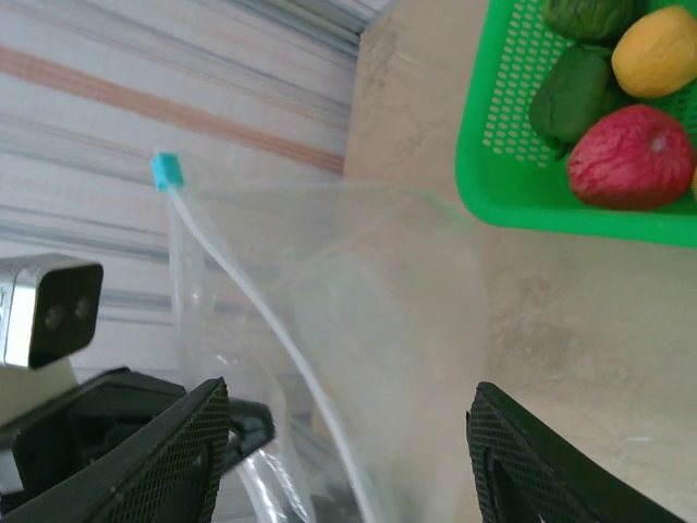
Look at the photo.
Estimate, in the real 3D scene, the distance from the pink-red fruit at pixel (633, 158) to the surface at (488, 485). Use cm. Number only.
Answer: 27.0
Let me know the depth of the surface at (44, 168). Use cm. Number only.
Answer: 59.1
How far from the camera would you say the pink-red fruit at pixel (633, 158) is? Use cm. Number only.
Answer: 27.2
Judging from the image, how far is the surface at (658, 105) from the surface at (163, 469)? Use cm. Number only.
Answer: 39.8
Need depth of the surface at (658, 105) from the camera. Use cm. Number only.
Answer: 32.2
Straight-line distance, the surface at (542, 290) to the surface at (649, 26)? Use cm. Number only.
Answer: 21.2
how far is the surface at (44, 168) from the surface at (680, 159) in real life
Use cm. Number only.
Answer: 71.2
